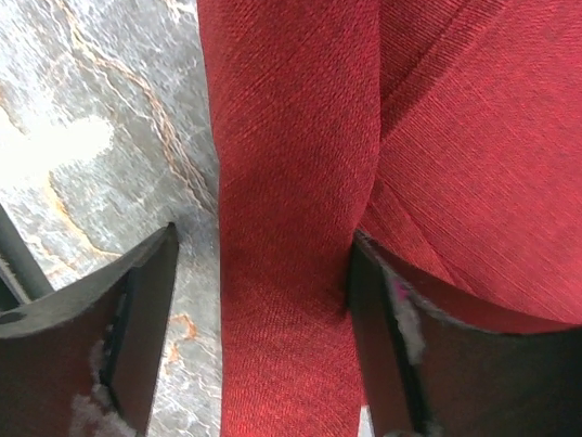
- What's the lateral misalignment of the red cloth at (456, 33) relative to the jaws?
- 6.3 centimeters to the right.
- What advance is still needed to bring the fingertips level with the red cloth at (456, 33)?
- Roughly 3.9 centimeters.
